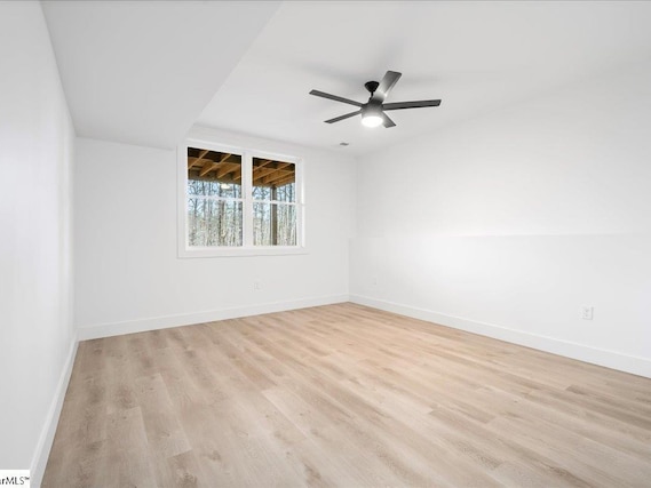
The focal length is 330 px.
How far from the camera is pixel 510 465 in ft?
5.16

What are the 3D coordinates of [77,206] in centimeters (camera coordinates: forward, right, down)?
(371, -268, -41)

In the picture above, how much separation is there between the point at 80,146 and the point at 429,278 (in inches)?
175

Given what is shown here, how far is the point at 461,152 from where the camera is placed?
408 cm

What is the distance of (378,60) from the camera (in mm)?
2661

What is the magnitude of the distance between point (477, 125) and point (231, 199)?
3394mm

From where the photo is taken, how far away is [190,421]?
6.69 feet

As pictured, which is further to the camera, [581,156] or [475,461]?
[581,156]

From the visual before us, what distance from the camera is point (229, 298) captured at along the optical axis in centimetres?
466

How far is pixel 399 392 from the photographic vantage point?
2.36 metres

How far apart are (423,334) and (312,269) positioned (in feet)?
7.25

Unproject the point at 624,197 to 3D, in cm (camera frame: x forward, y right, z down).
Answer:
(274, 258, -40)

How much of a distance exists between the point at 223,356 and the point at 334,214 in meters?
3.16

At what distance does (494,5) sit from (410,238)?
3.13m

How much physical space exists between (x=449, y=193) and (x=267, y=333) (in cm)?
288

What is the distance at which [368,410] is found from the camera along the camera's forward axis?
211 centimetres

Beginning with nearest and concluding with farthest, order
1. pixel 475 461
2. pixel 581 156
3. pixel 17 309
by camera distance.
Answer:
pixel 17 309 < pixel 475 461 < pixel 581 156

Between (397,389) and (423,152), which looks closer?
(397,389)

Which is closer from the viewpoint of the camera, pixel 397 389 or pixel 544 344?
pixel 397 389

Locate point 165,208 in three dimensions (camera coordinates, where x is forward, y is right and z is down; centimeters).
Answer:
(424, -200, -44)

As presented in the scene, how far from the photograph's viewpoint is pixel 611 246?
2.79 metres

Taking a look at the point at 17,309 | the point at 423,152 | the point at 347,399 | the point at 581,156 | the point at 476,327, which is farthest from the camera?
the point at 423,152

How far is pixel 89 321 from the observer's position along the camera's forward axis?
12.3 feet
